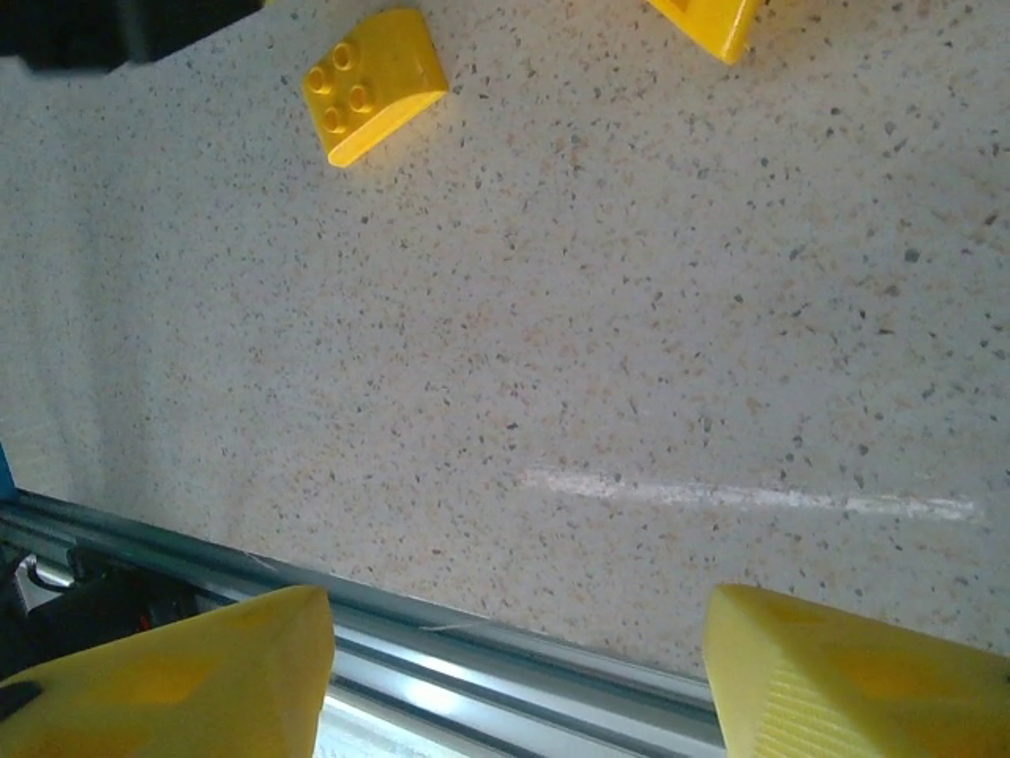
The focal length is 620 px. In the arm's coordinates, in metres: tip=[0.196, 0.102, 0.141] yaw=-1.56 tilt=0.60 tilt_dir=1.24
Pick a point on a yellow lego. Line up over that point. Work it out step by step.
Yellow lego: pixel (381, 78)
Going straight down, the gripper lands at: (735, 396)
Offset right in the image ≈ -0.128 m
Offset up in the image ≈ 0.107 m
Image right, in the arm's axes = (cos(yaw), sin(yaw)) = (cos(-1.56), sin(-1.56)) = (0.011, -1.000)
Image up, in the arm's axes = (-sin(yaw), cos(yaw)) = (1.000, 0.011)
Move = offset right × image right + offset up × image up = -0.128 × (0.011, -1.000) + 0.107 × (1.000, 0.011) = (0.106, 0.129) m
Goal = tip + move = (0.196, 0.102) + (0.106, 0.129) = (0.302, 0.231) m
Distance to move = √(0.106² + 0.129²) = 0.167 m
Lined up before moving (within 0.02 m)? 0.167 ≥ 0.02, so no
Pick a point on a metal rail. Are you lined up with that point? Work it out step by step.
Metal rail: pixel (521, 694)
Going straight down, the gripper lands at: (735, 396)
Offset right in the image ≈ -0.088 m
Offset up in the image ≈ -0.163 m
Image right, in the arm's axes = (cos(yaw), sin(yaw)) = (cos(-1.56), sin(-1.56)) = (0.011, -1.000)
Image up, in the arm's axes = (-sin(yaw), cos(yaw)) = (1.000, 0.011)
Move = offset right × image right + offset up × image up = -0.088 × (0.011, -1.000) + (-0.163) × (1.000, 0.011) = (-0.164, 0.086) m
Goal = tip + move = (0.196, 0.102) + (-0.164, 0.086) = (0.032, 0.188) m
Distance to move = √((-0.164)² + 0.086²) = 0.185 m
Lined up (within 0.02 m)? 0.185 ≥ 0.02, so no
